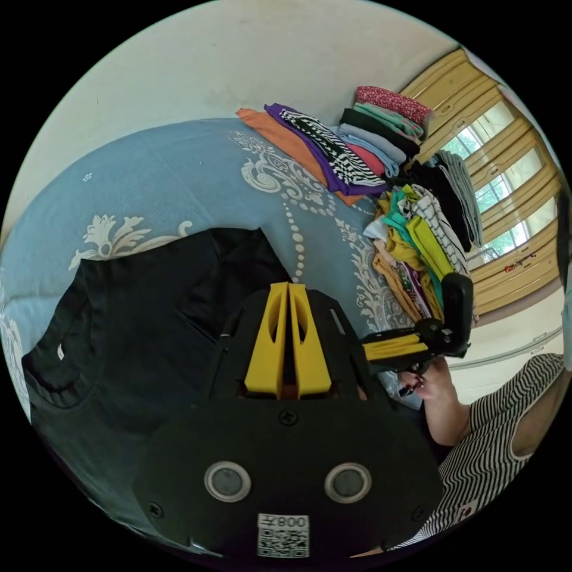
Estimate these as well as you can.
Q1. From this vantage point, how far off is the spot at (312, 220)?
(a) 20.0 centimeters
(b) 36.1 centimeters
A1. b

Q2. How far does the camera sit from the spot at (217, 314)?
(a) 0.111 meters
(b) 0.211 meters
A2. b

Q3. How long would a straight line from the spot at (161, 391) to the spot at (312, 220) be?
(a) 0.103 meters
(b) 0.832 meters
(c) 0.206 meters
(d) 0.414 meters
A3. d

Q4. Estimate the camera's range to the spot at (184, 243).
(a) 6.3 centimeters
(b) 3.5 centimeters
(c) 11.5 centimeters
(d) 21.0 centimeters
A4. d

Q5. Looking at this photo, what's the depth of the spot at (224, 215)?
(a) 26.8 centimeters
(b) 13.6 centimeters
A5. a

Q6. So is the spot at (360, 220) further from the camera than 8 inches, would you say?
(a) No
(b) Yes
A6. b

